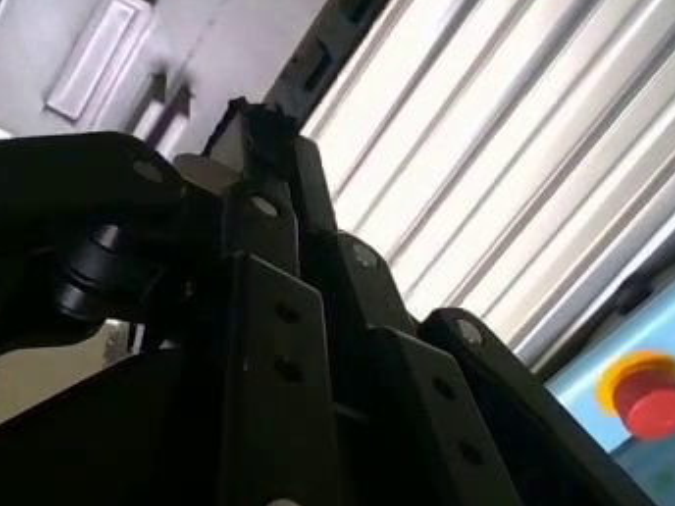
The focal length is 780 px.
The spot at column 568, row 473: less than 4 cm from camera? Return a boolean. Answer: False
what is distance between the spot at column 95, row 65 and the spot at column 595, row 73
Tell me briefly. Answer: 19.2 cm or so.
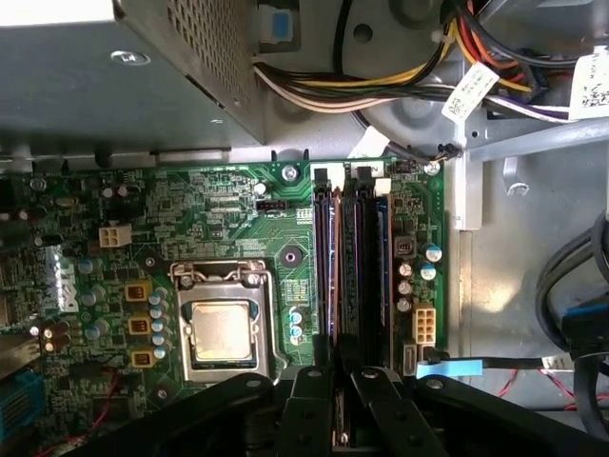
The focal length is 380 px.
The spot at column 406, row 347: less than 33 cm from camera? Return a boolean. Answer: True
what is distance between the spot at column 122, row 268 and the spot at column 406, row 347
Tell me briefly. Answer: 15.6 cm or so.
